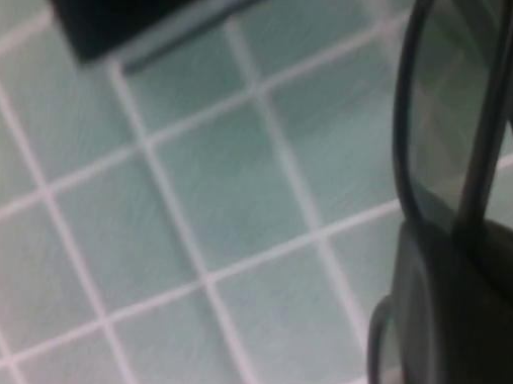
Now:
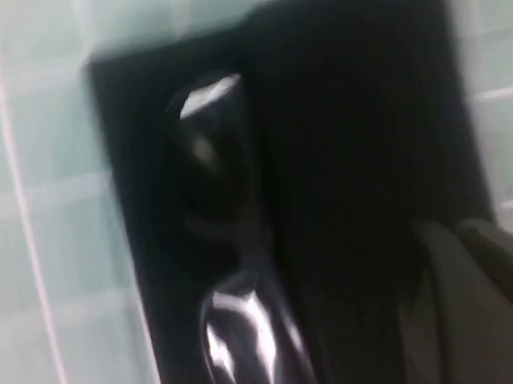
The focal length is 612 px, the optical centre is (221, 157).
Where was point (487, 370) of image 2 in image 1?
on the gripper
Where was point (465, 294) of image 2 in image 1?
on the gripper
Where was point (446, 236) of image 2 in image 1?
on the gripper
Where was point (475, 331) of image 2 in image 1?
on the gripper
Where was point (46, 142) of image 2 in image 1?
out of view
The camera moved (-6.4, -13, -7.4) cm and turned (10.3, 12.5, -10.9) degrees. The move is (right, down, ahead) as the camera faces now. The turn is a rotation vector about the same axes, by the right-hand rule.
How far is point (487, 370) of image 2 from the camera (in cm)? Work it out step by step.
In image 1: it moves with the camera, so can't triangulate
Depth by eye ≈ 6.8 cm
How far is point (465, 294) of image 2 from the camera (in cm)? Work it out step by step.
In image 1: it moves with the camera, so can't triangulate
Depth by eye ≈ 8.8 cm
